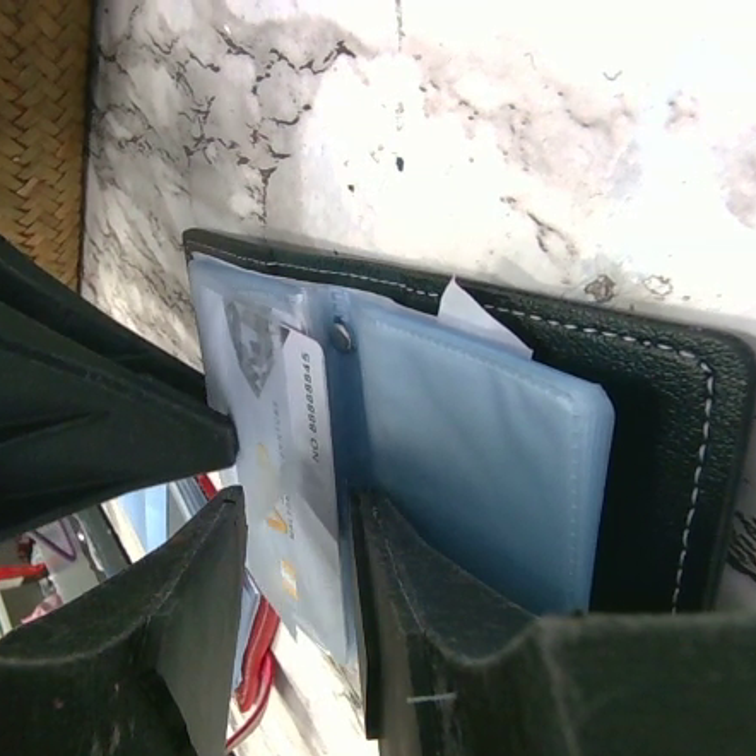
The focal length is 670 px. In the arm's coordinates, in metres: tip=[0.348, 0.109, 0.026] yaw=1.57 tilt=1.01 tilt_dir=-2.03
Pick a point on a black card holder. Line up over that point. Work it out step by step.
Black card holder: at (678, 383)
Going straight down, the gripper lands at: (314, 498)
Error right in the picture ≈ 0.070 m
Error up in the picture ≈ 0.053 m
Picture right, in the arm's axes = (cos(yaw), sin(yaw)) = (cos(1.57), sin(1.57)) = (0.001, 1.000)
Picture up, in the arm's axes = (-sin(yaw), cos(yaw)) = (-1.000, 0.001)
Move = error right × picture right + error up × picture up = 0.070 × (0.001, 1.000) + 0.053 × (-1.000, 0.001) = (-0.053, 0.070) m
Goal = tip + move = (0.348, 0.109) + (-0.053, 0.070) = (0.295, 0.179) m
Length of the move = √((-0.053)² + 0.070²) = 0.088 m
Lined up already (within 0.02 m)? 0.088 ≥ 0.02, so no
